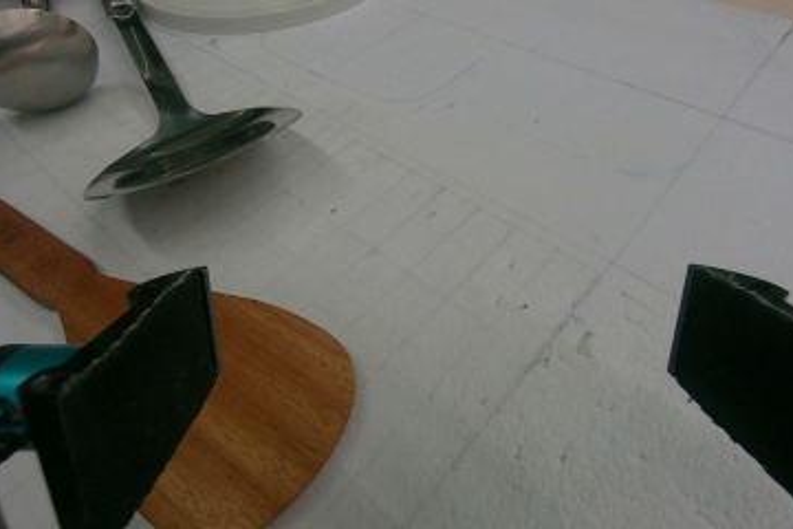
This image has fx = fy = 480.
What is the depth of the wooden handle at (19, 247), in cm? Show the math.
True span: about 2.5 cm
Edge pixels: (1, 272), (37, 225)
Span in the image = sqrt((37 - 1)^2 + (272 - 225)^2) = 59 px
Distance from the camera = focal length * true span / span in the image = 480 * 2.5 / 59 = 20.3 cm
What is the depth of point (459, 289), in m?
0.185
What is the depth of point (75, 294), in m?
0.183
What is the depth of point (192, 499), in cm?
13.4
